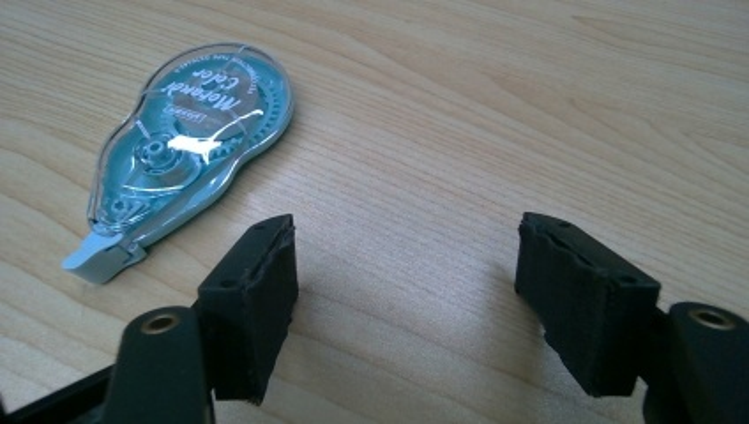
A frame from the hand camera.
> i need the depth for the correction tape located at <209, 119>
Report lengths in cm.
12 centimetres
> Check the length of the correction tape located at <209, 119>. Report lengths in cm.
8 centimetres
